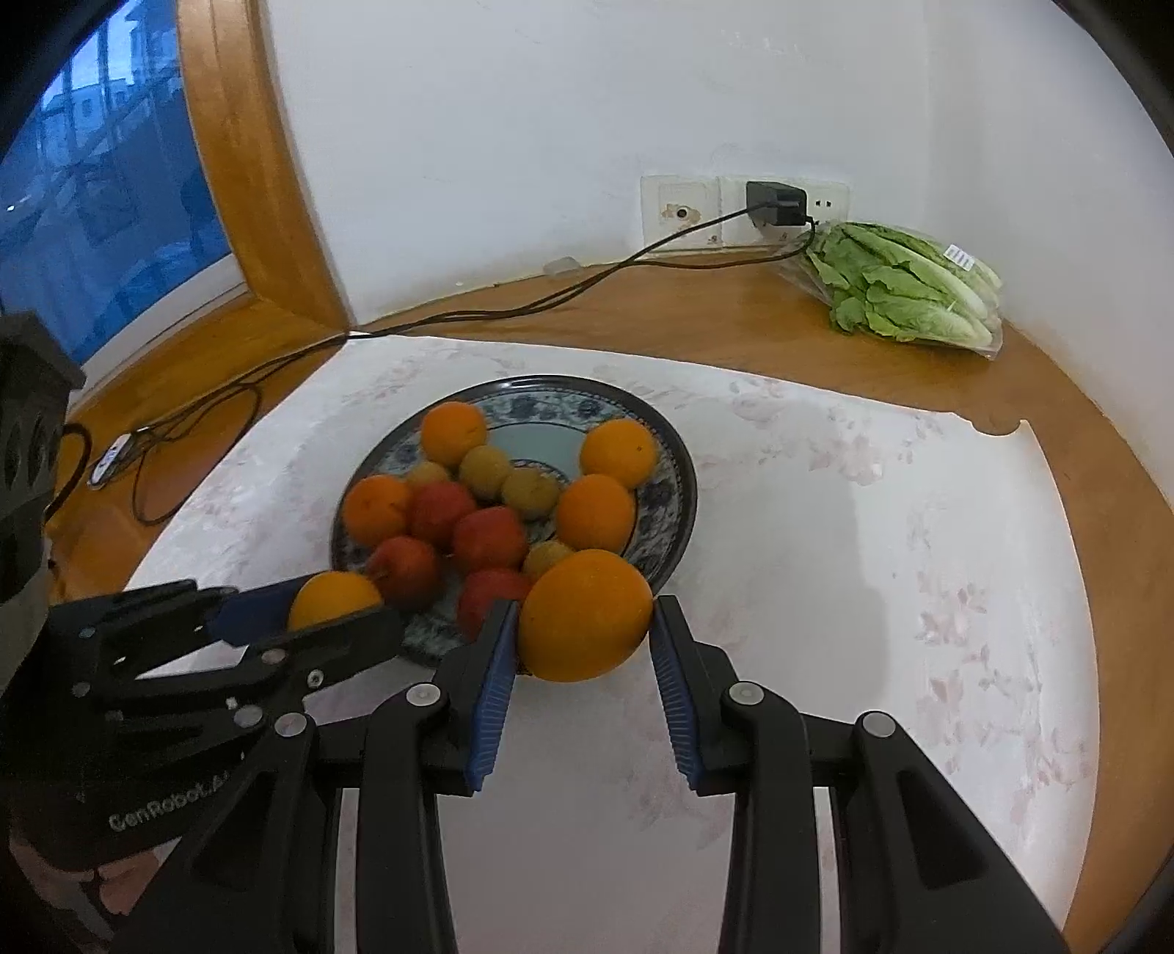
Input: Does the orange at (588, 610) measure less than 3 inches from side to side? (Y/N)
Output: Y
Input: Which one is closer to the lens, the orange at (588, 610) or the plugged-in black charger at (789, 200), in this image?
Output: orange
Input: From the camera, how far is the blue-patterned plate at (540, 419) (inches)? Digits only.
Output: 10.1
